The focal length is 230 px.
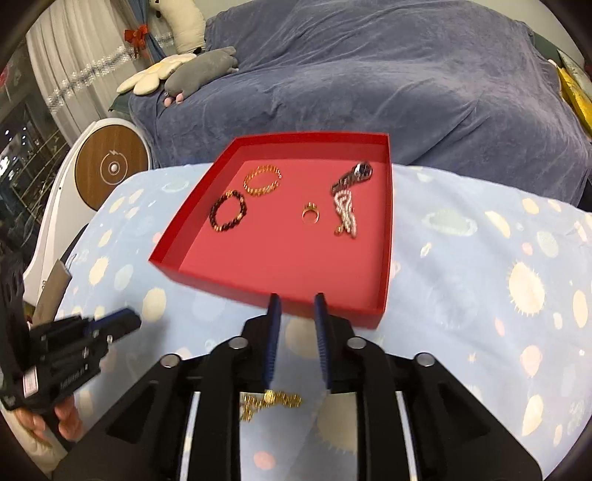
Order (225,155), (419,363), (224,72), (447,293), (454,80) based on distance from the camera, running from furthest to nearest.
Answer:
(224,72) > (454,80) > (225,155) > (447,293) > (419,363)

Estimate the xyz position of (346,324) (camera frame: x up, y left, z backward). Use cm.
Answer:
(-3.7, -2.2, -9.4)

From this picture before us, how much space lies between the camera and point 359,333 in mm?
180

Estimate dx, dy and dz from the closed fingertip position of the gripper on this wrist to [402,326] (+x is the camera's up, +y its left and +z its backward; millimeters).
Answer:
(-39, -93, -46)

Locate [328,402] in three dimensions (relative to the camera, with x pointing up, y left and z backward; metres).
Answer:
(-0.132, -0.026, -0.150)

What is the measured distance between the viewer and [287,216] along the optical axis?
0.278 meters

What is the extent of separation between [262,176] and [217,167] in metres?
0.070

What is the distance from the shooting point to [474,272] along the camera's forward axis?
0.180 m

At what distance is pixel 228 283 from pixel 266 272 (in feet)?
0.209

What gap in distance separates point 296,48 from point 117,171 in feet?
3.510

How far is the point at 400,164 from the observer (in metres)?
0.667

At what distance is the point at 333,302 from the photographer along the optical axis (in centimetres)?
20.2

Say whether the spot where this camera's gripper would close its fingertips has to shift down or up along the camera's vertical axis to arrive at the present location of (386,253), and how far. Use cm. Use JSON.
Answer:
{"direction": "up", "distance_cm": 2.5}

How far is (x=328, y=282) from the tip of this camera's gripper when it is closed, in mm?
92

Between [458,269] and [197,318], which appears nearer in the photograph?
[458,269]

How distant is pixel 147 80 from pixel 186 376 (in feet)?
4.577

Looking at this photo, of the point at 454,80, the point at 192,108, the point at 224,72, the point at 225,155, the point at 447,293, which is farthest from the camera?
the point at 224,72

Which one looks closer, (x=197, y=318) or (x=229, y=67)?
(x=197, y=318)

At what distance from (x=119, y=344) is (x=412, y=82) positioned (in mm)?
931

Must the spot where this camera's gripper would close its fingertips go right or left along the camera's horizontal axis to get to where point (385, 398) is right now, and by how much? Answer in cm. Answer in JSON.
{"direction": "right", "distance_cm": 2.5}

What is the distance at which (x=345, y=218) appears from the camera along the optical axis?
0.242 m

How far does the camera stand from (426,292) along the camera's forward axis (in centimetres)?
18.5

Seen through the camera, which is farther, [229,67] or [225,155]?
[229,67]

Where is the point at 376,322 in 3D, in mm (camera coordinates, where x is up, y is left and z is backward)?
(-63, -62, -161)

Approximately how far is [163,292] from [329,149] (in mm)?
300

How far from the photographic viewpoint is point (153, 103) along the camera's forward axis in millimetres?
864

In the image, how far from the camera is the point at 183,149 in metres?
0.957
